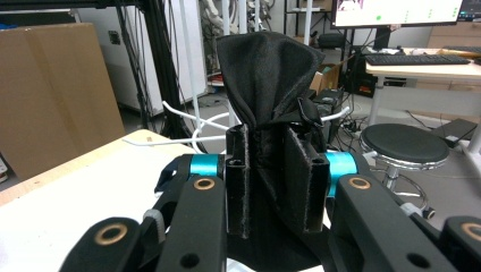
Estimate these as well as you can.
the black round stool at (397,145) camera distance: 0.976 metres
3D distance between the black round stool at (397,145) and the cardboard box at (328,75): 1.585 metres
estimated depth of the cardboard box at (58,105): 1.699 metres
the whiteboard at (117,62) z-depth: 2.205 metres
